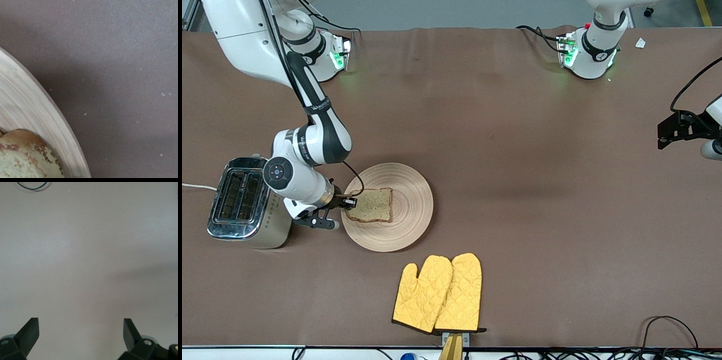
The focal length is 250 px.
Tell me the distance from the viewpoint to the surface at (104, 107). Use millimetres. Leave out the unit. 189
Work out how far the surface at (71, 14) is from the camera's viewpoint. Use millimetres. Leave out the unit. 182
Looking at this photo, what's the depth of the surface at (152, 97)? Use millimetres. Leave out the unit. 188
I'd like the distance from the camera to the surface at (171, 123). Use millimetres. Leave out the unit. 190
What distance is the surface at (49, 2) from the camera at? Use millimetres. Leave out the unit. 181
